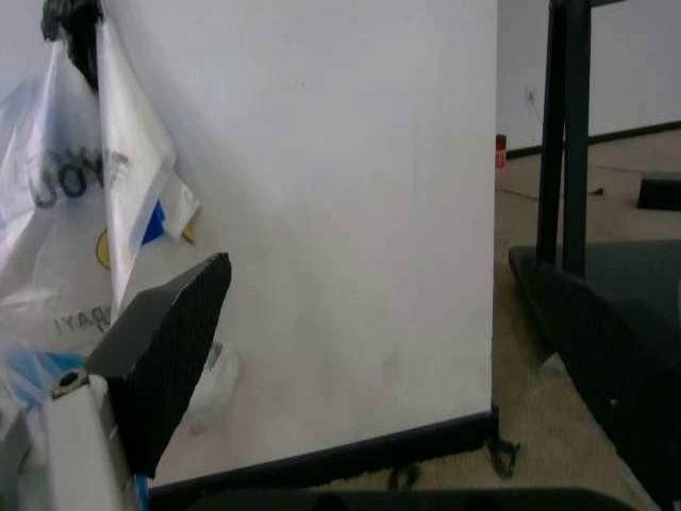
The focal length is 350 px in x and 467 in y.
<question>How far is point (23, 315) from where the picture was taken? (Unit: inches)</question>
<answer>15.5</answer>
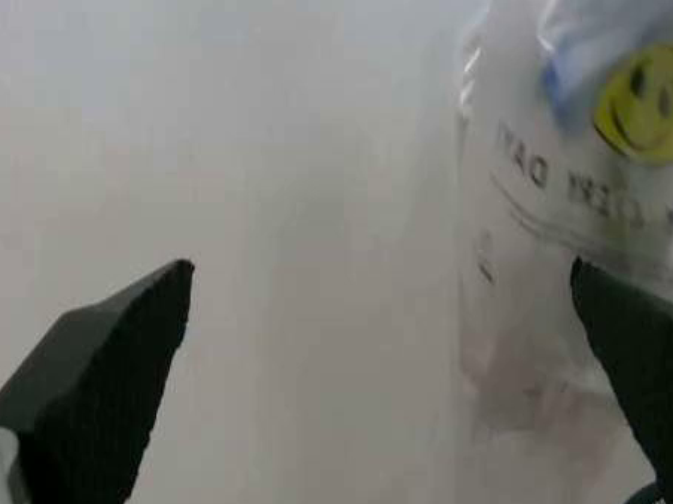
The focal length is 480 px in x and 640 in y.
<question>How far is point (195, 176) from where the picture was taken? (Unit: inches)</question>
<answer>19.4</answer>
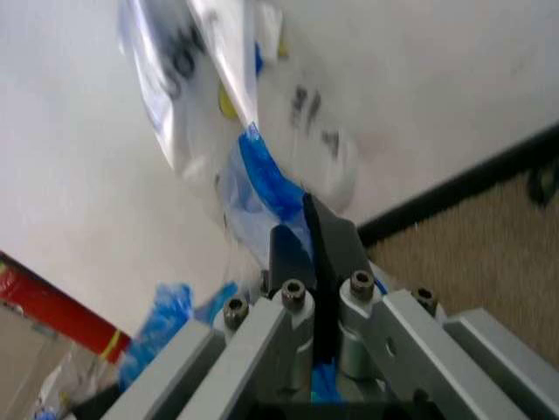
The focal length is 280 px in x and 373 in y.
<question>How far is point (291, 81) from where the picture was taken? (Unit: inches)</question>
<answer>15.6</answer>
